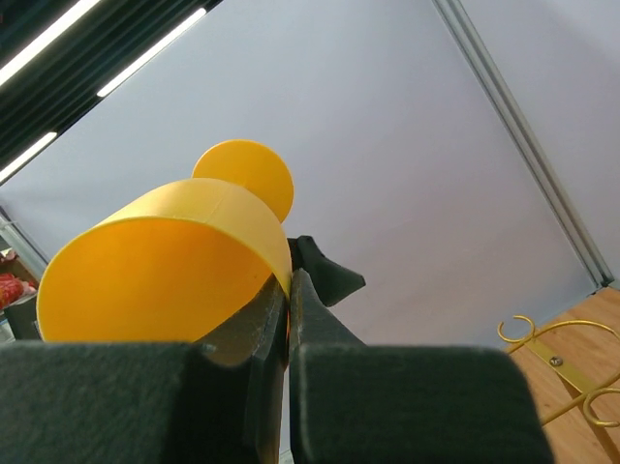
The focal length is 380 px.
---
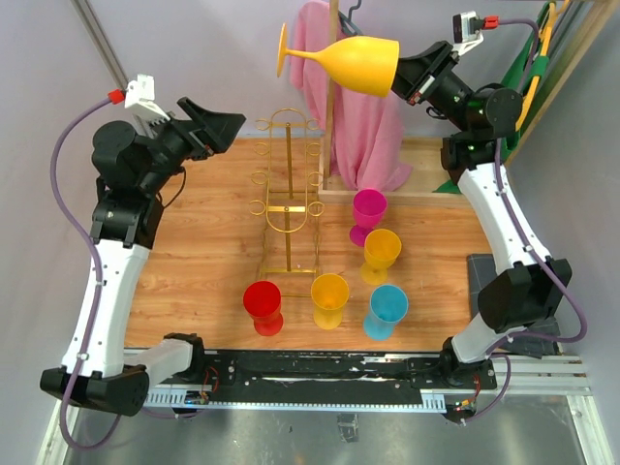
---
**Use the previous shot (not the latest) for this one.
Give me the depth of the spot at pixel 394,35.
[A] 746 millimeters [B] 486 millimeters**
A

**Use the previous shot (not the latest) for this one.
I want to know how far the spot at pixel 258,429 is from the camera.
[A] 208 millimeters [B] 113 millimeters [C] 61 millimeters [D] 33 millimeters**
C

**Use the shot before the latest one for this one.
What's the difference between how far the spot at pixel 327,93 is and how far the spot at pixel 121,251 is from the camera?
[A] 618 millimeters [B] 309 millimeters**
A

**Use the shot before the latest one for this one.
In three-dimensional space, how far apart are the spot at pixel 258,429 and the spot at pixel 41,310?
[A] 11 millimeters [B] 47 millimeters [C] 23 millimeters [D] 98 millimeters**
D

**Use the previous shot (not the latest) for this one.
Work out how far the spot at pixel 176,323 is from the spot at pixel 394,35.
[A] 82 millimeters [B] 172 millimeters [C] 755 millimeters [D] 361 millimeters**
C

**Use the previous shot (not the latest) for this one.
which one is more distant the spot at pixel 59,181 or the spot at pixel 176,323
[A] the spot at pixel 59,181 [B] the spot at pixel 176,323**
A

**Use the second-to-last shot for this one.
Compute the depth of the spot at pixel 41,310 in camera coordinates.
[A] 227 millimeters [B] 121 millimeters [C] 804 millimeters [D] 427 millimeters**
B

